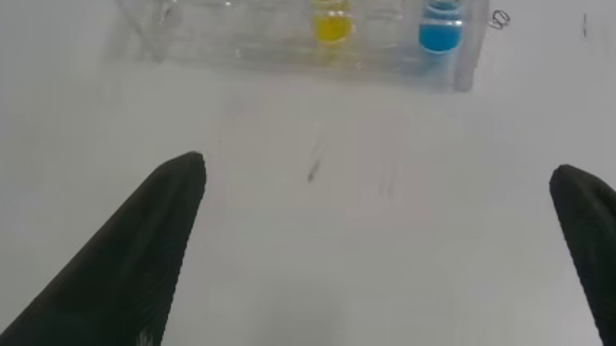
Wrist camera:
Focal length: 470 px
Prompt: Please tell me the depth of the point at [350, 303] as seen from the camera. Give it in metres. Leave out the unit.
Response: 0.287

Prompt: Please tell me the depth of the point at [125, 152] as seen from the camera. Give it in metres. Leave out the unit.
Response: 0.355

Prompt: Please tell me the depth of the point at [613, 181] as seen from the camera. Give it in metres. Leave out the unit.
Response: 0.293

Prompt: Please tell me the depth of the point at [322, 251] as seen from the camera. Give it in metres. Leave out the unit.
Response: 0.303

